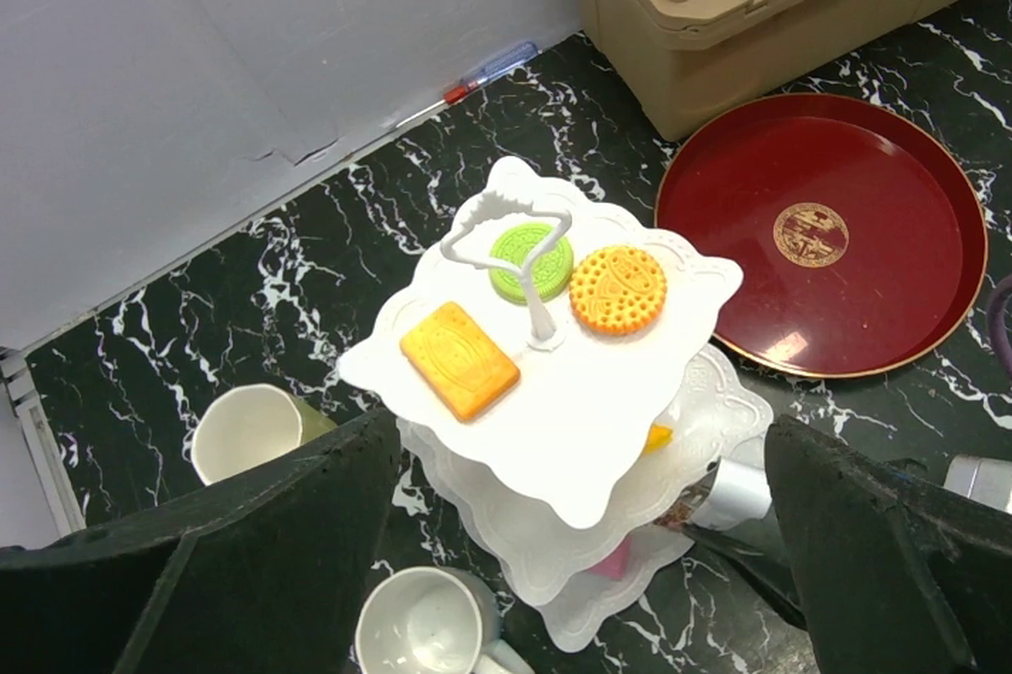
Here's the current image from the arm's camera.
[request] If the robot visits the yellow bar first and then the orange biscuit located at [618, 288], which way does it travel between them, right or left?
Options: left | right
[reply] right
[request] As the camera sees it, on which side, left or right, is the yellow bar free to be touched without a sideways swipe also catching the orange biscuit located at [618, 288]?
Options: left | right
[reply] left
